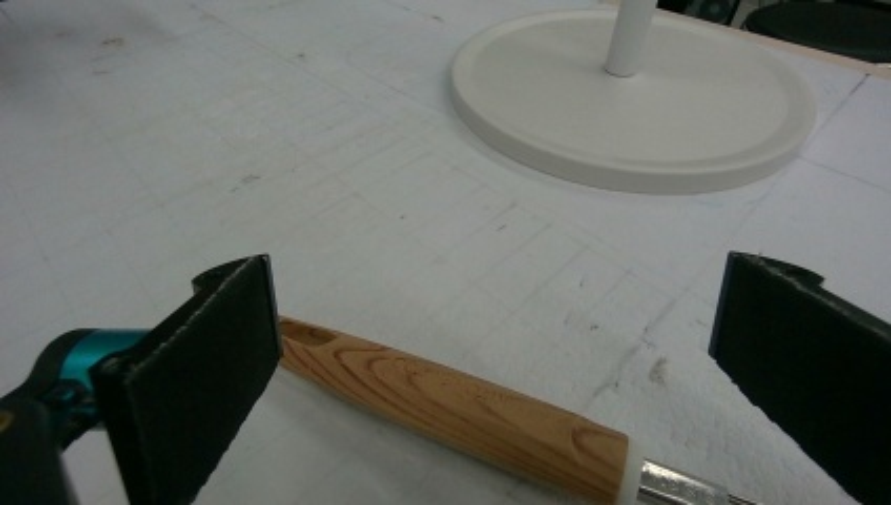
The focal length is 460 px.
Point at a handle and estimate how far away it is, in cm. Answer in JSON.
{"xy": [452, 405], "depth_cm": 12.5}
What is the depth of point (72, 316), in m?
0.17
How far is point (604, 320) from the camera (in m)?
0.16
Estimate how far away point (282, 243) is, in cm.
19.2
